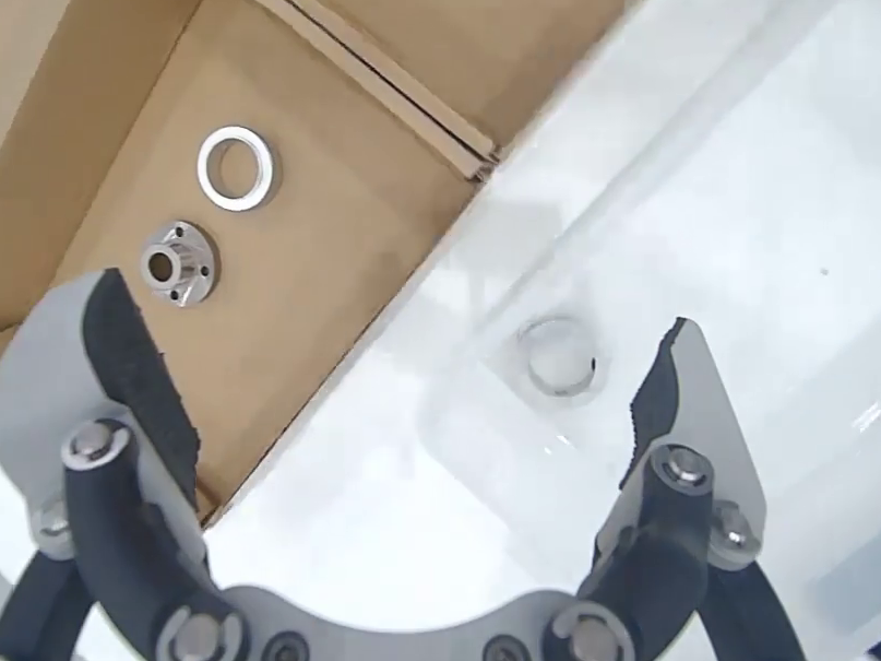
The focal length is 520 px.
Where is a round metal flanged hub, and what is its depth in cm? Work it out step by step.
Pixel: (179, 269)
Edges: (153, 293), (208, 238)
Span in the image = sqrt((208 - 153)^2 + (293 - 238)^2) = 78 px
Actual span: about 4.8 cm
Depth = focal length * actual span / span in the image = 520 * 4.8 / 78 = 32.0 cm
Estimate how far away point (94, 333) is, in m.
0.091
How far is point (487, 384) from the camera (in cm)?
30.6
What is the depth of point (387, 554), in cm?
34.5
